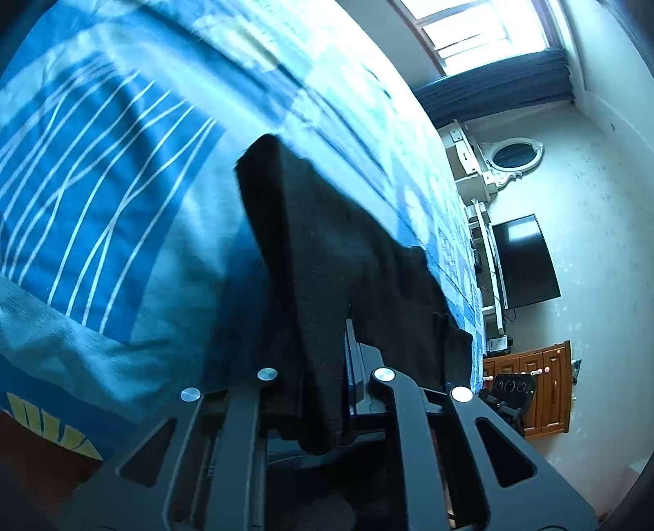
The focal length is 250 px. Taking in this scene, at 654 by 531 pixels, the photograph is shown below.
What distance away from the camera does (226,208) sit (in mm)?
147

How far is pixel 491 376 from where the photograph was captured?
132.9cm

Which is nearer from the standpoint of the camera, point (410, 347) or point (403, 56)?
point (410, 347)

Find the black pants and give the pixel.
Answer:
[327, 262]

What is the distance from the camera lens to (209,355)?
0.117m

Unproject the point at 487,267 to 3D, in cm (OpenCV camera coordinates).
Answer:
(139.7, 2.8, 189.1)

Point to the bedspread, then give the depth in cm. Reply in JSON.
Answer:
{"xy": [262, 53], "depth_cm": 21.4}

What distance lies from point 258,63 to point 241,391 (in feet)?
0.985

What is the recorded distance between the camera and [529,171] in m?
2.020

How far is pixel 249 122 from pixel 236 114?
0.56 inches

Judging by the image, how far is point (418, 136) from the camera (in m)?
0.786

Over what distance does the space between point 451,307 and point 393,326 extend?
1.285 ft

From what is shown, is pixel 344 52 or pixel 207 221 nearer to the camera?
pixel 207 221

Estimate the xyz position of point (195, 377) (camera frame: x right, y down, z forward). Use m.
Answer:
(-0.067, 0.058, 0.108)

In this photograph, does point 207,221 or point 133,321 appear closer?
point 133,321

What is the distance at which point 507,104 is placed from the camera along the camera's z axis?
2113 mm

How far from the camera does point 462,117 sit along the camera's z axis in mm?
2474

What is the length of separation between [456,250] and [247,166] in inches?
30.33

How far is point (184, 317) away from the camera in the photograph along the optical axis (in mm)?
112
